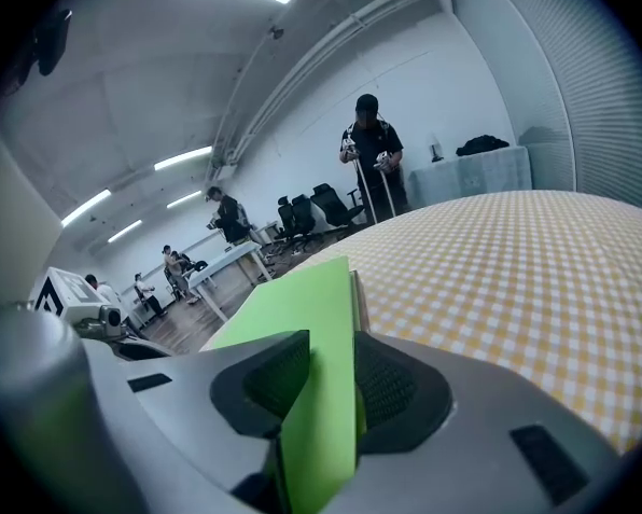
For the surface at x=478, y=244 versus the surface at x=259, y=136, the deeper object is the surface at x=259, y=136.
The camera's distance to the green book near x=330, y=320 comes out to 0.5 feet.
In this photo, of the surface at x=466, y=351 and the surface at x=451, y=245, the more distant one is the surface at x=451, y=245.
The surface at x=180, y=227 is at a depth of 14.0 feet.
The surface at x=318, y=227 appears at a camera distance of 11.7 feet.
